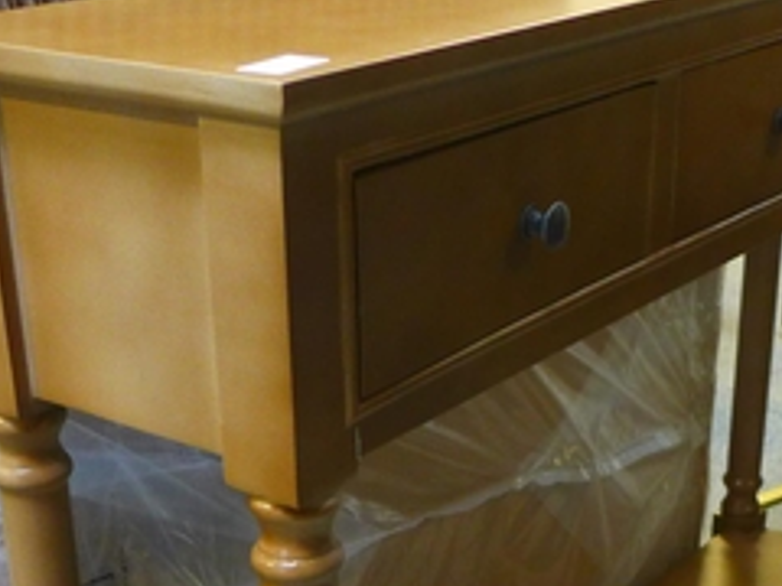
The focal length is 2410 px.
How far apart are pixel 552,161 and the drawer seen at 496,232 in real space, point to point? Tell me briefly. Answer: Pixel 552,161 and the drawer seen at 496,232 are 0.06 metres apart.
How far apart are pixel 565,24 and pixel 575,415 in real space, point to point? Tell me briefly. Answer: Pixel 565,24 and pixel 575,415 are 0.76 metres apart.
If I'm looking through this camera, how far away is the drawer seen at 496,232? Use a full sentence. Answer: From the viewpoint of this photo, the drawer seen at 496,232 is 1.43 metres away.
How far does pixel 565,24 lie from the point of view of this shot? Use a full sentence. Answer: In this image, the depth of pixel 565,24 is roughly 1.42 metres.
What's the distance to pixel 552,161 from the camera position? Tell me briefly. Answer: The depth at pixel 552,161 is 1.46 metres.
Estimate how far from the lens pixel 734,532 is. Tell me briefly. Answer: From the lens, pixel 734,532 is about 2.48 metres away.
